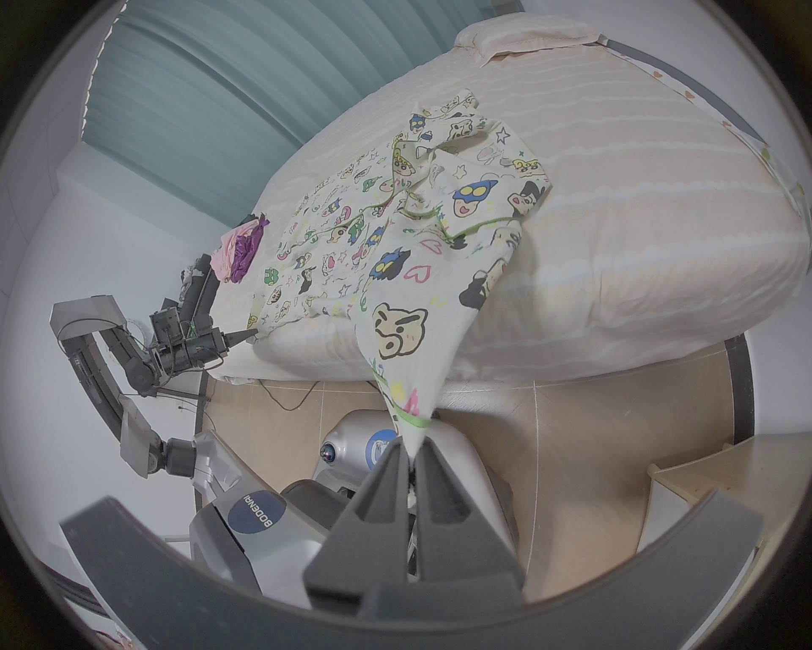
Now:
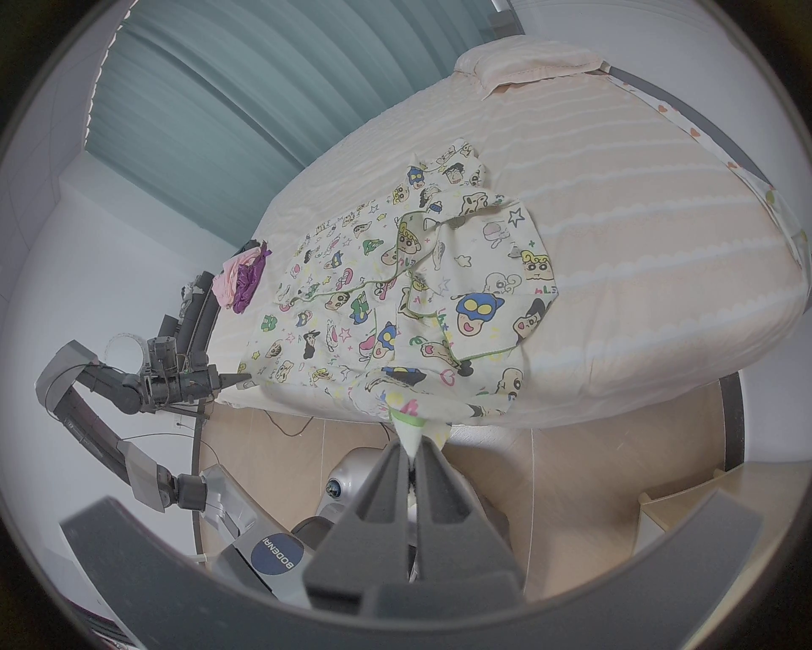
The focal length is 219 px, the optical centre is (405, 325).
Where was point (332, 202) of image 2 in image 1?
[330, 166]
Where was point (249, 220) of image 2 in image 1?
[247, 202]
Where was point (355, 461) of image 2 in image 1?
[351, 425]
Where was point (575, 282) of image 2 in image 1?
[575, 201]
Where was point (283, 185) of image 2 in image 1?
[282, 164]
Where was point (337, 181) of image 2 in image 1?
[336, 149]
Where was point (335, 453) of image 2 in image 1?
[331, 420]
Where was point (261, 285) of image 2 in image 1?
[259, 252]
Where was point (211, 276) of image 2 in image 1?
[210, 258]
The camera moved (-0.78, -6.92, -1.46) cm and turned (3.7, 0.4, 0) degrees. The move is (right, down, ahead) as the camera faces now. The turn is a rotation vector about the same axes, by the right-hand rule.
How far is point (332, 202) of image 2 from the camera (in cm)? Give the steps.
Match in image 1: (330, 166)
Lens distortion: too large to triangulate
Depth ≈ 61.7 cm
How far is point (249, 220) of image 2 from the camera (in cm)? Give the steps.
Match in image 1: (247, 202)
Lens distortion: too large to triangulate
Depth ≈ 191.0 cm
